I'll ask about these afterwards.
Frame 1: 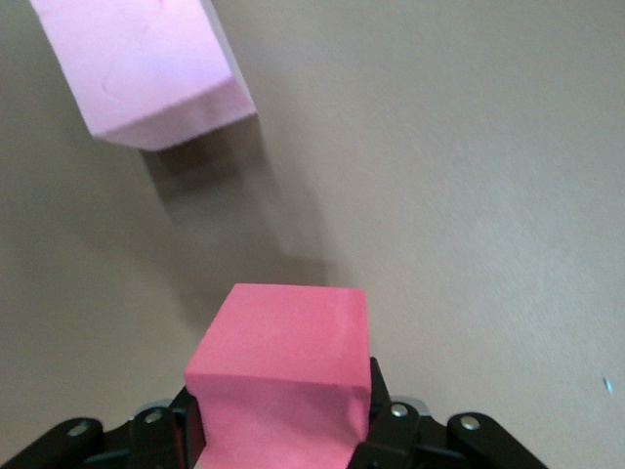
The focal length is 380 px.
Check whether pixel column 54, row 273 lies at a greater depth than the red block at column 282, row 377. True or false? true
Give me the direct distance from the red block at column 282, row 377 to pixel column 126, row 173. 161 millimeters
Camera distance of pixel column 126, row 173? 213 millimeters
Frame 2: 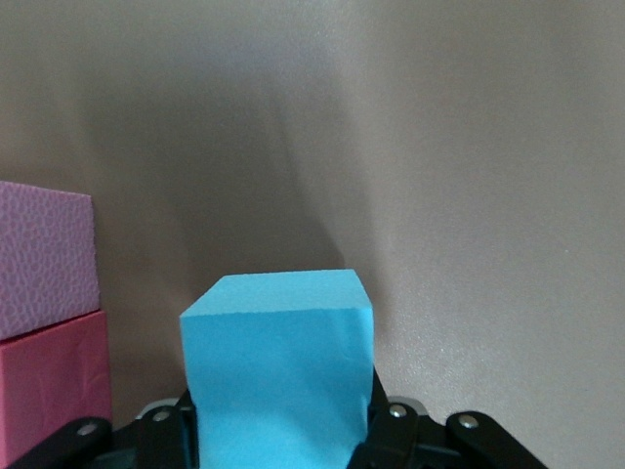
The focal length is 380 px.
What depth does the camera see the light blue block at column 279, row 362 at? 117 millimeters
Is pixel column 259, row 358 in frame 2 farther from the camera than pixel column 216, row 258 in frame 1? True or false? false
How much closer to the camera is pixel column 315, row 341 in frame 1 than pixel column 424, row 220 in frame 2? 59 millimeters
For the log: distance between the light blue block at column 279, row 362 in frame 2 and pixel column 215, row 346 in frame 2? 20 millimeters
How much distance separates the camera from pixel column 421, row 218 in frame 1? 197 millimeters
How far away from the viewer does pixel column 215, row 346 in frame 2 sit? 116 millimeters
